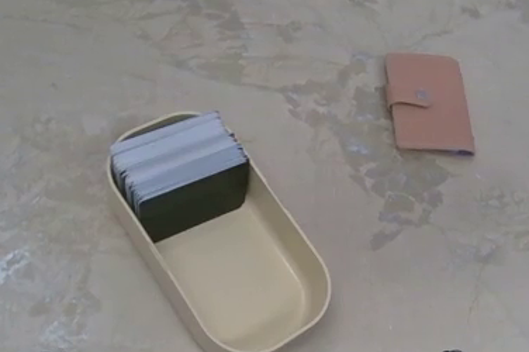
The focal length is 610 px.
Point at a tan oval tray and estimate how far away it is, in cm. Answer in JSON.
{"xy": [239, 272], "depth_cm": 46.0}
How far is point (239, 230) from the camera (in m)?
0.473
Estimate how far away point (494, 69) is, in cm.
61.7
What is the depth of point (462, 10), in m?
0.637
